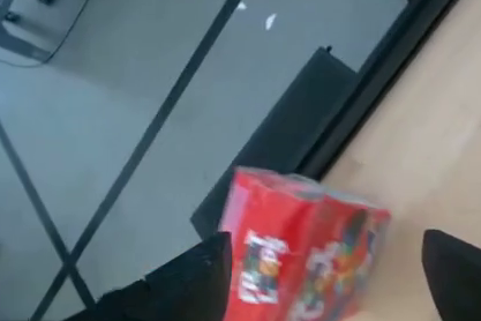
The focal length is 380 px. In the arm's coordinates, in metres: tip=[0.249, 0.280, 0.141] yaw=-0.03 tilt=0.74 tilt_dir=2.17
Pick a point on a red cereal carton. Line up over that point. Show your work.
Red cereal carton: pixel (306, 230)
Going straight down, the gripper lands at: (416, 253)
Offset right in the picture ~ -0.018 m
Offset up in the picture ~ 0.006 m
Picture right, in the arm's axes = (cos(yaw), sin(yaw)) = (cos(-0.03), sin(-0.03)) = (1.000, -0.030)
Picture up, in the arm's axes = (-sin(yaw), cos(yaw)) = (0.030, 1.000)
Move = offset right * picture right + offset up * picture up = -0.018 * (1.000, -0.030) + 0.006 * (0.030, 1.000) = (-0.018, 0.007) m
Target = tip + move = (0.249, 0.280) + (-0.018, 0.007) = (0.231, 0.287) m
Length of the move = sqrt((-0.018)**2 + 0.007**2) = 0.019 m
Lined up to begin with (within 0.02 m)? 0.019 < 0.02, so yes
